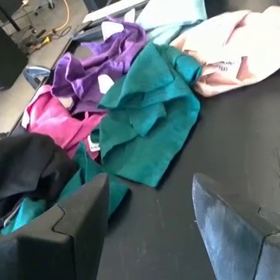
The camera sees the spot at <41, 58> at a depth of 337.4 cm.
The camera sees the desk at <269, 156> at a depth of 25.9 cm.
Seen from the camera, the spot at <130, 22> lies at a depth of 47.4 cm.
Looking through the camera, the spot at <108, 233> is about 28.3 cm away.
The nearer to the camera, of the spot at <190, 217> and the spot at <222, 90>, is the spot at <190, 217>.
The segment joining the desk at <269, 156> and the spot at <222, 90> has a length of 11.6 cm.
